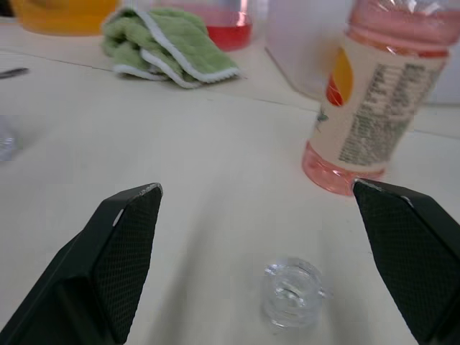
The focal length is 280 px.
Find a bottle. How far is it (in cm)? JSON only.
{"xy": [393, 53], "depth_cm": 14.4}
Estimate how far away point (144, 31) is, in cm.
30.8
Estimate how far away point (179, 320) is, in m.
0.130
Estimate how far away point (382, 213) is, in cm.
8.3
